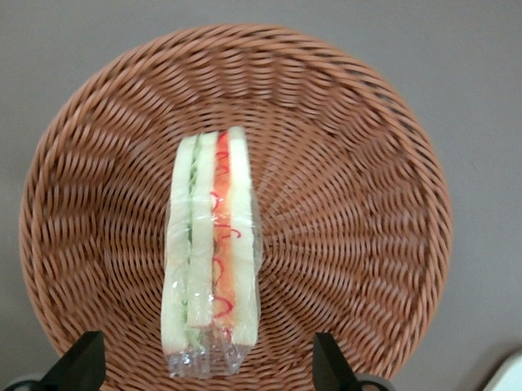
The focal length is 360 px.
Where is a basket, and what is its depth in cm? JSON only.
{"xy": [354, 182], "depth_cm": 27.5}
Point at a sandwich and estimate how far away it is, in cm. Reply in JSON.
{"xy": [212, 246], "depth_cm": 19.7}
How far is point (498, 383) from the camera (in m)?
0.322
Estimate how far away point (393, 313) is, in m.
0.264
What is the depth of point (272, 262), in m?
0.286
